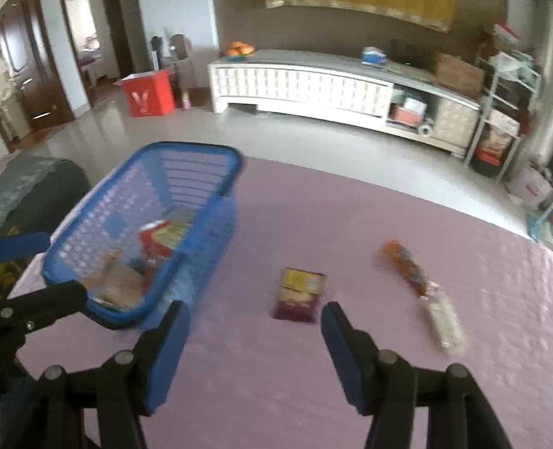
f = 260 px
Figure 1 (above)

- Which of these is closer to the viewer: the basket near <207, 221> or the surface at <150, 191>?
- the basket near <207, 221>
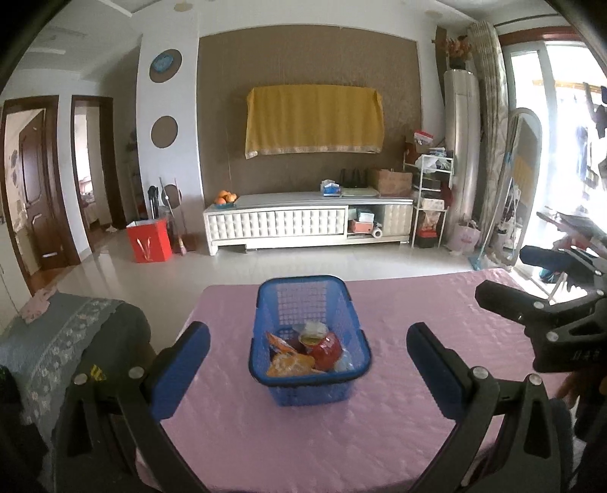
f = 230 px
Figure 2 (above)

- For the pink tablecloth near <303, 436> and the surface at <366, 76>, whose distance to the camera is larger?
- the surface at <366, 76>
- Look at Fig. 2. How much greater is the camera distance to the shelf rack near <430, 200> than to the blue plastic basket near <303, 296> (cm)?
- ~116.4cm
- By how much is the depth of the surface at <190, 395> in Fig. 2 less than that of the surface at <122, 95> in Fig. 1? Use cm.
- 196.5cm
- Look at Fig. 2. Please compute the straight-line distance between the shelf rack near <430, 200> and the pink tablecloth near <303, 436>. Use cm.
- ~186.5cm
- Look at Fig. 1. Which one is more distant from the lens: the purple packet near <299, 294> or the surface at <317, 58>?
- the surface at <317, 58>
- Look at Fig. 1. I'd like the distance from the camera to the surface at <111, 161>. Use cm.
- ~138.9cm
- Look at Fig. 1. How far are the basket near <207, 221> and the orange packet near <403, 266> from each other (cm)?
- ~26.9cm
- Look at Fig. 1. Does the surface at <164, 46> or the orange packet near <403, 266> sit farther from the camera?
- the surface at <164, 46>
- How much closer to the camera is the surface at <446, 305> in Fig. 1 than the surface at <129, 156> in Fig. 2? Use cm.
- 194.3cm
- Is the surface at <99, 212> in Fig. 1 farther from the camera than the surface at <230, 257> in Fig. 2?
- no
